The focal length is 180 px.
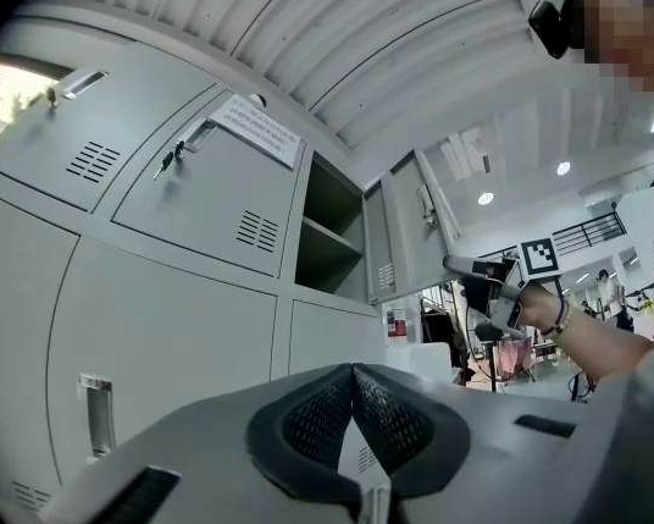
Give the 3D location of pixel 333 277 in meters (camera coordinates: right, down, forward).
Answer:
(0.025, 0.060, 0.692)

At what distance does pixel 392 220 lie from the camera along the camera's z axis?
52.4 centimetres

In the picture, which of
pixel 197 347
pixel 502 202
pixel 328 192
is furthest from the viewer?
pixel 502 202

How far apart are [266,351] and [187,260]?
17.0 cm

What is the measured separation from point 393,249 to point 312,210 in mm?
388

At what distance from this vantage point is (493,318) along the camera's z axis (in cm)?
21.3

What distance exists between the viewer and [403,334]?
1.778 feet

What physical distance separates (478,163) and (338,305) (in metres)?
5.604

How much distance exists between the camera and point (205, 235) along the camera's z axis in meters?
0.250

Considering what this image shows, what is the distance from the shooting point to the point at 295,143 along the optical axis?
46.4 centimetres

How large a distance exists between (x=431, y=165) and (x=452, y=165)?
56.8 cm

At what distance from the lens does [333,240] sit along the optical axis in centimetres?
54.9

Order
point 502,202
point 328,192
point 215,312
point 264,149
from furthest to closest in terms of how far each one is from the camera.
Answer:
point 502,202 > point 328,192 > point 264,149 > point 215,312

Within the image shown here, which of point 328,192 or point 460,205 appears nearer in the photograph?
point 328,192

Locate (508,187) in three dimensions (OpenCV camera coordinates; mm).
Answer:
(5095, -2279, 3701)

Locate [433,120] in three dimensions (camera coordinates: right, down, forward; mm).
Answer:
(720, -1023, 1010)

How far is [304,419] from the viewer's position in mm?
61

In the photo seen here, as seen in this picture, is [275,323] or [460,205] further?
[460,205]

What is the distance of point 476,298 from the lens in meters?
0.272

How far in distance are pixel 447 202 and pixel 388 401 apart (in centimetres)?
621.1

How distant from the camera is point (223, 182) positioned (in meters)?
0.294

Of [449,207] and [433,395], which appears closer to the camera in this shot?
[433,395]

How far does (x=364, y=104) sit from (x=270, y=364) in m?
1.718
